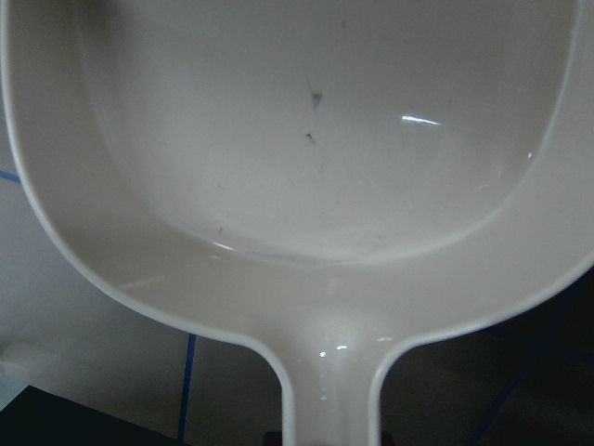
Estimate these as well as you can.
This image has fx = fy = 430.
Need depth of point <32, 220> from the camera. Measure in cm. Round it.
approximately 56 cm
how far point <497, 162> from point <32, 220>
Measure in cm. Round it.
approximately 58 cm
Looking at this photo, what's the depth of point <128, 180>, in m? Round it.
approximately 0.18 m
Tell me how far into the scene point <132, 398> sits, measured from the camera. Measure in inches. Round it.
approximately 27 in
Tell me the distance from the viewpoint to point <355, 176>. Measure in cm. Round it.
approximately 18 cm
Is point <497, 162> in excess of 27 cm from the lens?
no
